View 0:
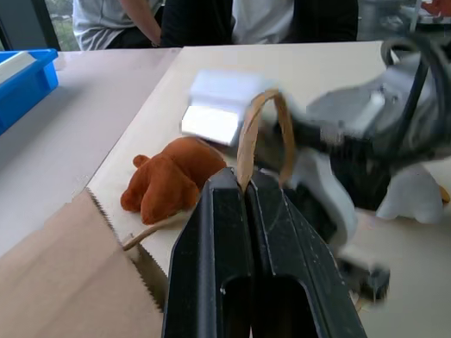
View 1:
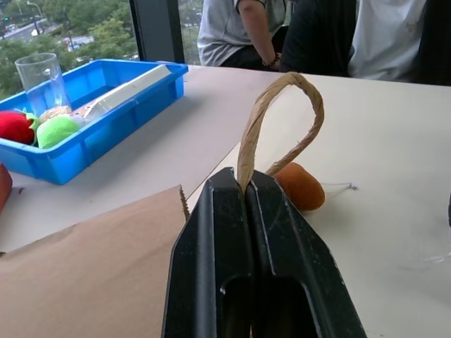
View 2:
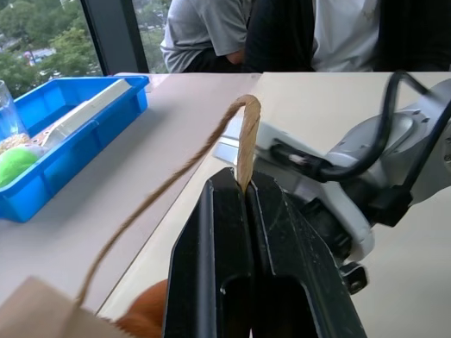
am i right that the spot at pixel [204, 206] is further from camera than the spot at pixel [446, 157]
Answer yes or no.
no

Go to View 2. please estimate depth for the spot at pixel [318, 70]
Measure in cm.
88.3 cm or so.

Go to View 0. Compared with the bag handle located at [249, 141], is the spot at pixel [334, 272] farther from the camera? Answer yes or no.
no

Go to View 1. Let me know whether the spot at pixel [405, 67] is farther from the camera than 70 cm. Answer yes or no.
yes

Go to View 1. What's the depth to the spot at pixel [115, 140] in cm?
The depth is 51.8 cm.

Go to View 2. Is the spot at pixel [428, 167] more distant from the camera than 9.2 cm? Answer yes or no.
yes

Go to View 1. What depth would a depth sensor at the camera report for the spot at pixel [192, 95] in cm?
Approximately 68.4 cm.

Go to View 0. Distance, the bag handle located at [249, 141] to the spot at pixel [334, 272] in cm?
approx 3.8 cm

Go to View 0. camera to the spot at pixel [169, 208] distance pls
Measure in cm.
Estimated at 29.4 cm.

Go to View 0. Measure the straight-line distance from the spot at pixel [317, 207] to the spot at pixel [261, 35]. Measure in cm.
About 79.2 cm apart.

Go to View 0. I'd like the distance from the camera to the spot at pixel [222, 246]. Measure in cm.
6.3 cm, roughly.

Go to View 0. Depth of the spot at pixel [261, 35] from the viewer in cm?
Estimated at 87.0 cm.

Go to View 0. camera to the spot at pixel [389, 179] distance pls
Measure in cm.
I'd estimate 18.8 cm.

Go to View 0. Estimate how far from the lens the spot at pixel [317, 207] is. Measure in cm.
16.5 cm from the camera.

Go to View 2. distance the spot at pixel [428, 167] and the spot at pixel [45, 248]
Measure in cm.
It's about 37.9 cm.

